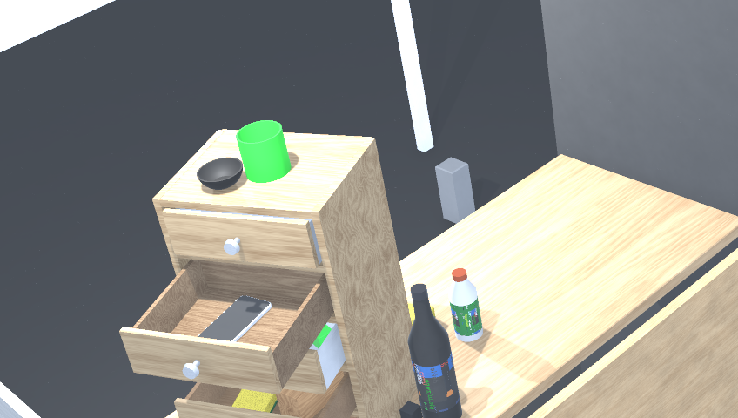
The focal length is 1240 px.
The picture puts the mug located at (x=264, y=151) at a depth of 209cm.
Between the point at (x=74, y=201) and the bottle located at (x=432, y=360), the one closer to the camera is the bottle located at (x=432, y=360).
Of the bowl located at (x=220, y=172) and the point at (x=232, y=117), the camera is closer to the bowl located at (x=220, y=172).
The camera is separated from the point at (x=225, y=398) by 234cm.
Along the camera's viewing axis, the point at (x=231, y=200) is 209cm out.
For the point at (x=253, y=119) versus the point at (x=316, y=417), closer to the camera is the point at (x=316, y=417).
